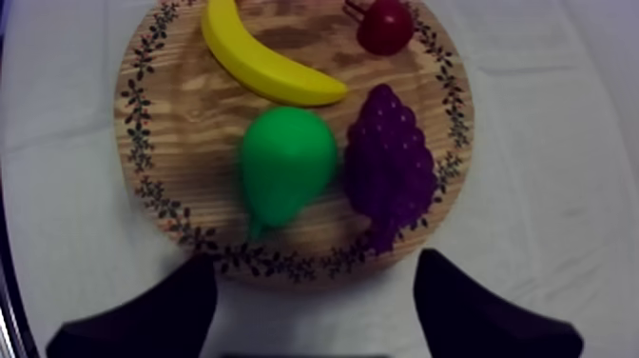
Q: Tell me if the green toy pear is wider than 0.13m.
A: no
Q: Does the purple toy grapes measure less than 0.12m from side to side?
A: yes
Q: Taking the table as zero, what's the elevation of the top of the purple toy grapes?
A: ~0.053m
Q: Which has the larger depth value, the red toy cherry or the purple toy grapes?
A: the red toy cherry
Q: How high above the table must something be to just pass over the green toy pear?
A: ~0.052m
